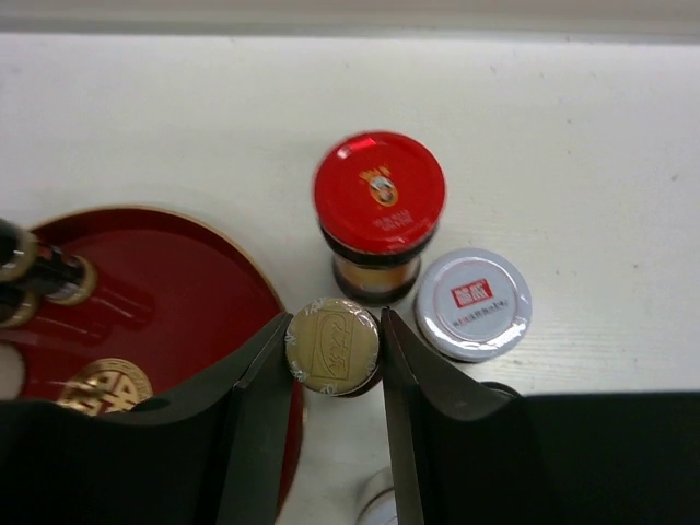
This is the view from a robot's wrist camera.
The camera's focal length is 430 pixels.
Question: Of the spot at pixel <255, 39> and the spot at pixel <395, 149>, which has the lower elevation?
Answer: spot at pixel <255, 39>

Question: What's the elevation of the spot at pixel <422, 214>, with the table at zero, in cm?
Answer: 13.4

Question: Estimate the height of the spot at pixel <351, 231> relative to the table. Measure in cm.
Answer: 13.4

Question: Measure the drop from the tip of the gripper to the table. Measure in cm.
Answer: 17.5

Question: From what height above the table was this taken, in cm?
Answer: 32.3

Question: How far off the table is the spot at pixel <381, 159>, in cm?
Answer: 13.4

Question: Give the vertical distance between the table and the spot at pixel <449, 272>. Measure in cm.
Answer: 9.4

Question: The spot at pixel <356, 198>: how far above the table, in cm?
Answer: 13.4

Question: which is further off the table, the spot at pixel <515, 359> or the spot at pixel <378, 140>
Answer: spot at pixel <378, 140>

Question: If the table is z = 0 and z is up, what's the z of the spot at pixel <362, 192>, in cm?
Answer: 13.4

